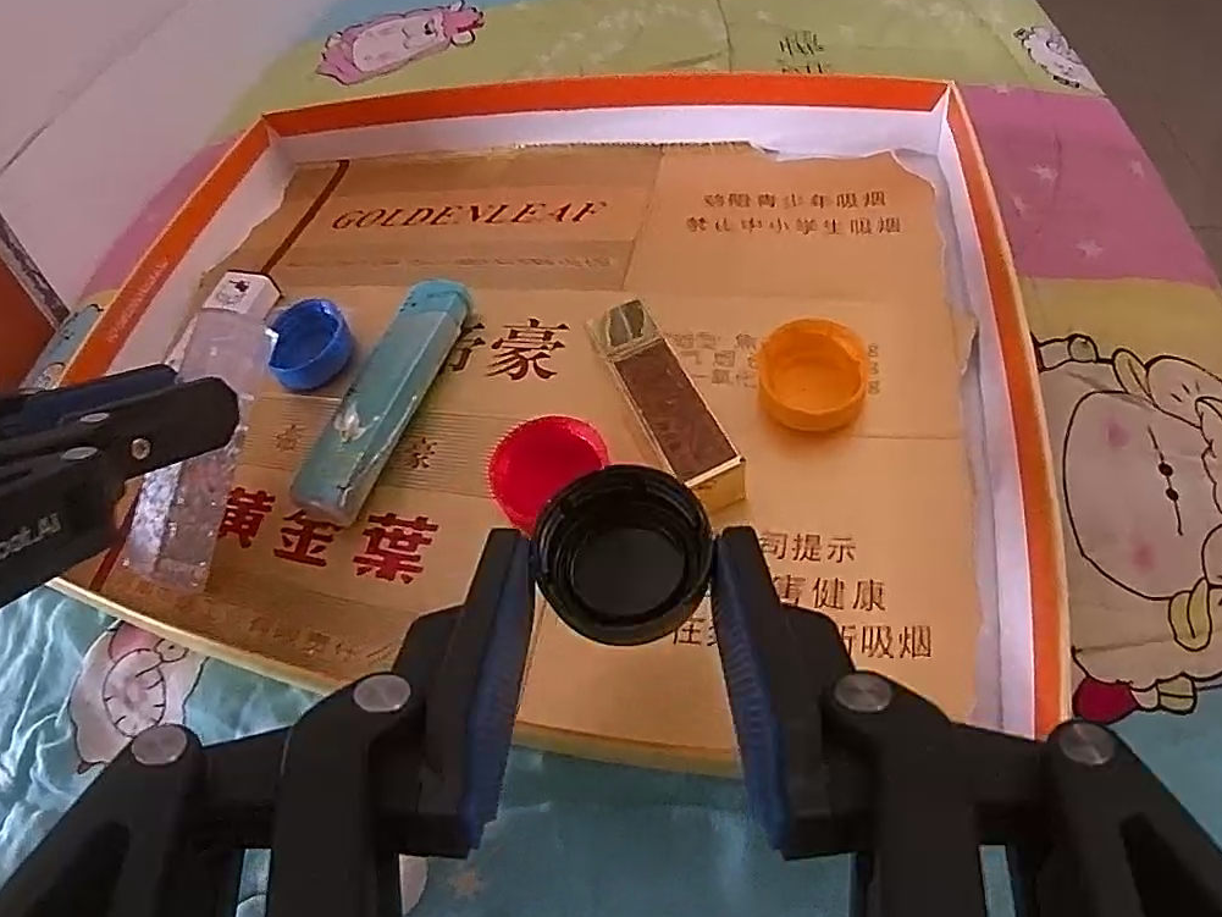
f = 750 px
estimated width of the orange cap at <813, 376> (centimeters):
2.9
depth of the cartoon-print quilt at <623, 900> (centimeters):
12.4
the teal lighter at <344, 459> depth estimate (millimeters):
193
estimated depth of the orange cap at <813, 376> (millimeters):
197
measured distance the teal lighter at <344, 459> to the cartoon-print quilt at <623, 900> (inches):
5.2
